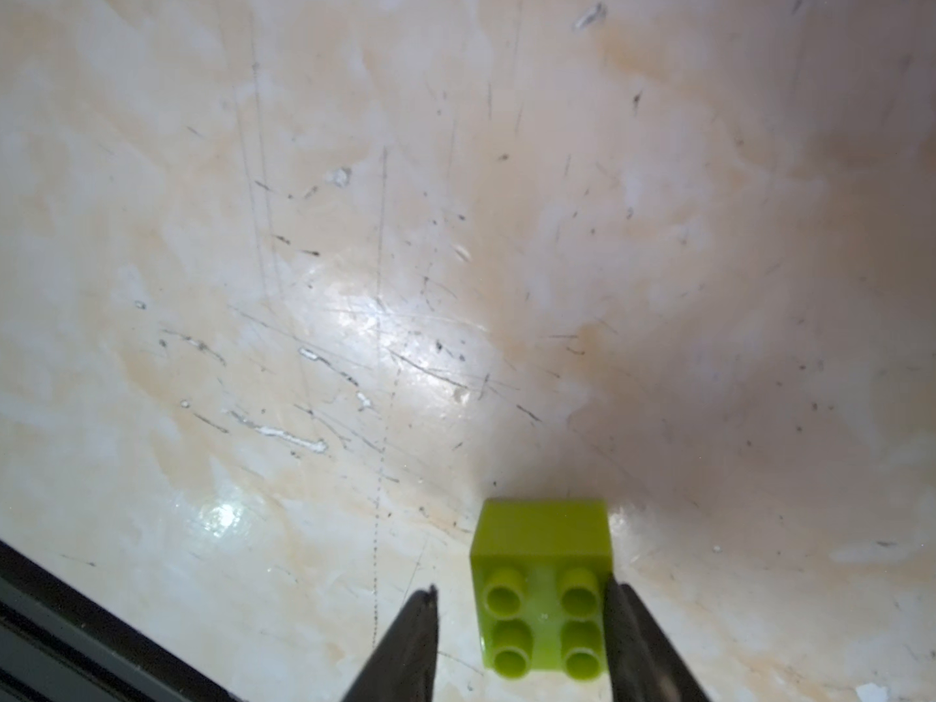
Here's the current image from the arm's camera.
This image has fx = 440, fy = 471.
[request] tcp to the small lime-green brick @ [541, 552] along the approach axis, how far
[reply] 0.6cm
